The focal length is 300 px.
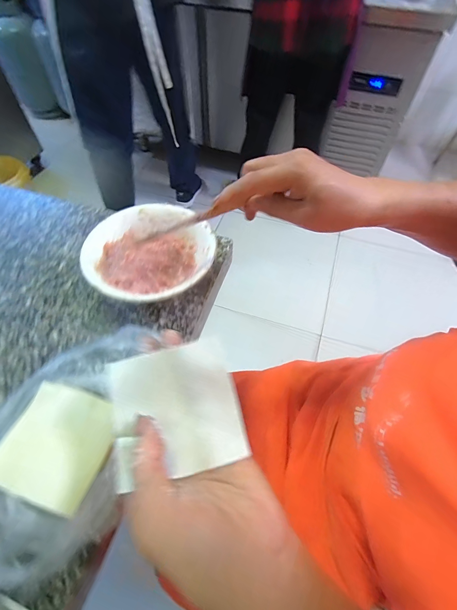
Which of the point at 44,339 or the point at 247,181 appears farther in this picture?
the point at 44,339

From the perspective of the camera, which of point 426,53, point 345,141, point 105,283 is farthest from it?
point 345,141

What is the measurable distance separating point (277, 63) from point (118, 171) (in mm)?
708

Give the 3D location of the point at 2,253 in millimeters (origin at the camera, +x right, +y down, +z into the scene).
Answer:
(-305, -69, 399)

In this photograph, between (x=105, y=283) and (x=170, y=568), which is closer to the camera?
(x=170, y=568)

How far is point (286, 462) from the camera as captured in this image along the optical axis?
0.429 m

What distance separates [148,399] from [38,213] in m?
0.395

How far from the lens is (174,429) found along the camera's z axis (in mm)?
194

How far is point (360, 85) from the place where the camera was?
1183 millimetres

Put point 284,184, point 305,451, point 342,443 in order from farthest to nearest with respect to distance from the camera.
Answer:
point 305,451 → point 342,443 → point 284,184

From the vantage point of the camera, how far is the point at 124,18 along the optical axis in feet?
2.579

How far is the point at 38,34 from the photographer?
164.8cm

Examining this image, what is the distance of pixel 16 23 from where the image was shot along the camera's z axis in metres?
1.847

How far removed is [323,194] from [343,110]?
4.363 feet

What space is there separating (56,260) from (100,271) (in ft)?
0.374

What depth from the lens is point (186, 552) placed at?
149 millimetres

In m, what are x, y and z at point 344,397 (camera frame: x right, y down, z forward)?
(0.167, 0.133, 0.427)

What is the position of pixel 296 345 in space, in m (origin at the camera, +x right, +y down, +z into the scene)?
(0.278, 0.166, 1.210)

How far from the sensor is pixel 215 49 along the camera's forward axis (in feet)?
4.175

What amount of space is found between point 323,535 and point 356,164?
1571mm

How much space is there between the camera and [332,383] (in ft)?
1.558

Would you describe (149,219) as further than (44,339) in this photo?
Yes

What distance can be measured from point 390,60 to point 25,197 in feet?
4.409
